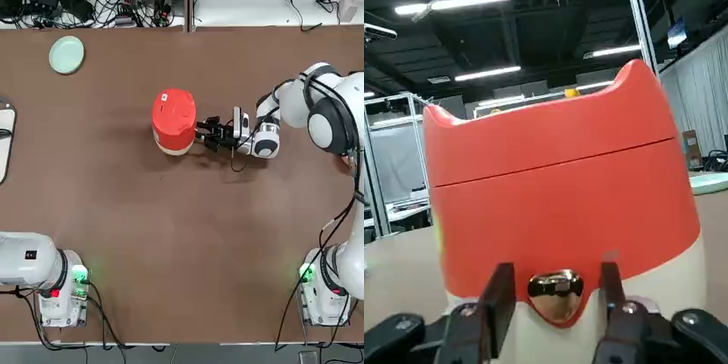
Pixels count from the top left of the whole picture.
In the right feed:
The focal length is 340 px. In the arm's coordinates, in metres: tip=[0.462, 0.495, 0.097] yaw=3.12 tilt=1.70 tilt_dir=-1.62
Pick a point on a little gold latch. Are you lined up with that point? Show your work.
Little gold latch: pixel (556, 290)
Going straight down, the gripper lands at: (559, 275)
Gap right in the image ≈ -0.002 m
Gap up in the image ≈ -0.005 m
Image right, in the arm's axes = (cos(yaw), sin(yaw)) = (cos(3.12), sin(3.12)) = (-1.000, 0.022)
Image up, in the arm's axes = (-sin(yaw), cos(yaw)) = (-0.022, -1.000)
Move = gap right × image right + gap up × image up = -0.002 × (-1.000, 0.022) + (-0.005) × (-0.022, -1.000) = (0.002, 0.005) m
New position = tip + move = (0.462, 0.495) + (0.002, 0.005) = (0.464, 0.500) m
Length of the move = √(0.002² + 0.005²) = 0.005 m
Lined up (within 0.02 m)? 0.005 < 0.02, so yes
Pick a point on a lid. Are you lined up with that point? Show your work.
Lid: pixel (546, 129)
Going straight down, the gripper lands at: (559, 275)
Gap right in the image ≈ 0.007 m, ignoring height (the point only appears left of the landing spot because of the viewpoint)
Gap up in the image ≈ 0.002 m
Image right, in the arm's axes = (cos(yaw), sin(yaw)) = (cos(3.12), sin(3.12)) = (-1.000, 0.022)
Image up, in the arm's axes = (-sin(yaw), cos(yaw)) = (-0.022, -1.000)
Move = gap right × image right + gap up × image up = 0.007 × (-1.000, 0.022) + 0.002 × (-0.022, -1.000) = (-0.007, -0.002) m
New position = tip + move = (0.462, 0.495) + (-0.007, -0.002) = (0.455, 0.493) m
Length of the move = √((-0.007)² + (-0.002)²) = 0.007 m
Lined up (within 0.02 m)? 0.007 < 0.02, so yes
